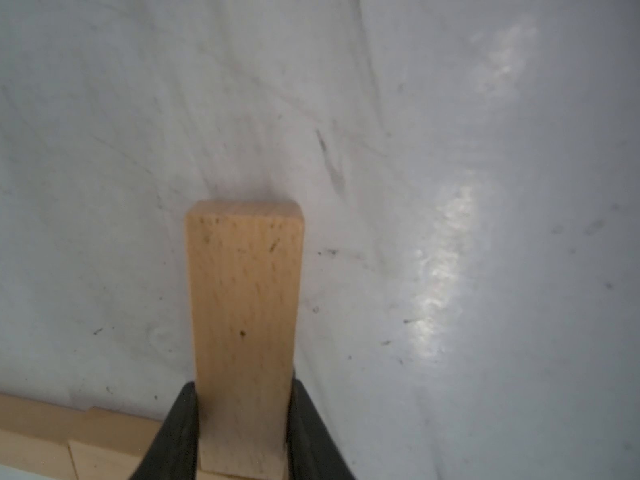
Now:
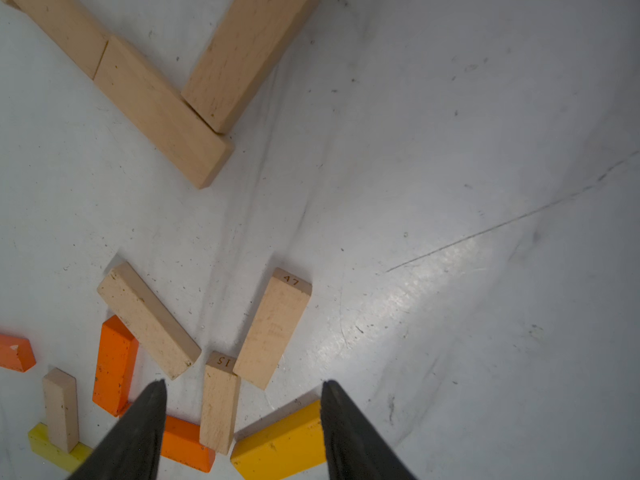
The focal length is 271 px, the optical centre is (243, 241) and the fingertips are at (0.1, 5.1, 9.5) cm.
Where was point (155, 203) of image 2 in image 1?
out of view
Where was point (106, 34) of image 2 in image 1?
[63, 440]
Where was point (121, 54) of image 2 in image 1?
[93, 453]
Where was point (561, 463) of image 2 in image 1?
out of view
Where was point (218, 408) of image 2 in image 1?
out of view
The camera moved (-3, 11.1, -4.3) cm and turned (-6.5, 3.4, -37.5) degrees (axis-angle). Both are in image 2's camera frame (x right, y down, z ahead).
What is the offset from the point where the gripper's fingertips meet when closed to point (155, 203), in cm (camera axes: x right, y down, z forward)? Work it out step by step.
Match in image 1: out of view, so can't triangulate
Depth by eye ≈ 18.8 cm
Right of the camera ≈ -6.1 cm
Down from the camera ≈ -2.4 cm
From the fingertips = (right, down, depth) − fingertips = (-6.1, -2.4, 18.8) − (0.1, 5.1, 9.5) = (-6.2, -7.5, 9.3) cm
Would the fingertips close on that exact spot? no
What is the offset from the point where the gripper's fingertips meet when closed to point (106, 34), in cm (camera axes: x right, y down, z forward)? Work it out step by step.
Match in image 1: (63, 440)
Lens distortion: small, but non-square pixels can throw off triangulation
Depth by eye ≈ 15.6 cm
Right of the camera ≈ -7.9 cm
Down from the camera ≈ -11.1 cm
From the fingertips = (right, down, depth) − fingertips = (-7.9, -11.1, 15.6) − (0.1, 5.1, 9.5) = (-8.0, -16.2, 6.1) cm
Would the fingertips close on that exact spot? no
